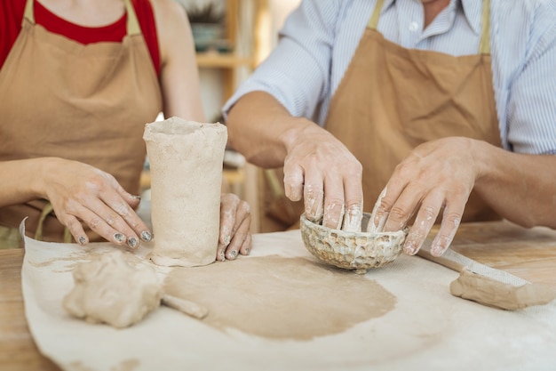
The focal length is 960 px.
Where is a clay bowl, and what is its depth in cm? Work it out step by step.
Position in the image: (352, 245)
Edges: (303, 239), (401, 251)
Span in the image = √((401 - 303)² + (251 - 239)²) = 99 px
True span ≈ 14.0 cm
Distance from the camera = focal length · true span / span in the image = 960 · 14.0 / 99 = 135.8 cm
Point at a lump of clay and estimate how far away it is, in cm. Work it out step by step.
Position in the image: (114, 290)
Edges: (64, 298), (161, 285)
Span in the image = √((161 - 64)² + (298 - 285)²) = 98 px
True span ≈ 12.1 cm
Distance from the camera = focal length · true span / span in the image = 960 · 12.1 / 98 = 118.5 cm
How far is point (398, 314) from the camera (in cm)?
124.8
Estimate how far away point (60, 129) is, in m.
1.73
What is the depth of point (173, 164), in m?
1.33
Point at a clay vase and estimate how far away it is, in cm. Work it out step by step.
Position in the image: (186, 190)
Edges: (186, 121), (186, 265)
Span in the image = 265 - 121 = 144 px
True span ≈ 20.5 cm
Distance from the camera = focal length · true span / span in the image = 960 · 20.5 / 144 = 136.7 cm
